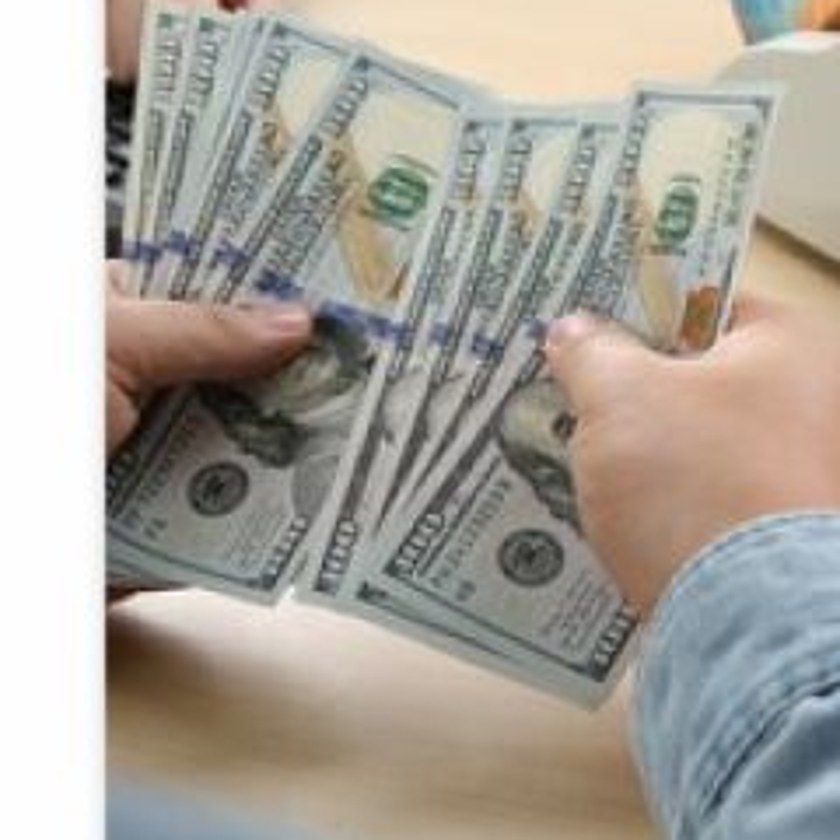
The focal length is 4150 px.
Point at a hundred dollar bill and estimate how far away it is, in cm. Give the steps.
Position in the image: (516, 453)
Endpoints: (474, 635), (726, 96)
Size in the image = sqrt((726 - 474)^2 + (635 - 96)^2) = 595 px
Actual size ≈ 15.9 cm
Distance from the camera = focal length * actual size / size in the image = 4150 * 15.9 / 595 = 110.9 cm
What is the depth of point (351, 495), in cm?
110.7
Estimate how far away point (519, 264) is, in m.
1.11
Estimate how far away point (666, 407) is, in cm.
109.8
